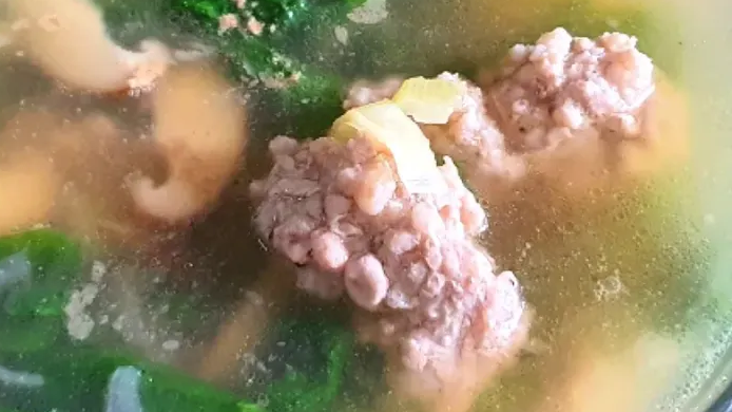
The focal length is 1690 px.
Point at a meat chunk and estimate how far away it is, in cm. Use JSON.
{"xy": [544, 106], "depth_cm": 26.4}
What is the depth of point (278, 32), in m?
0.280
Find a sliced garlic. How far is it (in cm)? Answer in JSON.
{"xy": [392, 142], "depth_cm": 24.9}
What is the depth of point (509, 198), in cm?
26.3
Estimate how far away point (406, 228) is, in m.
0.248
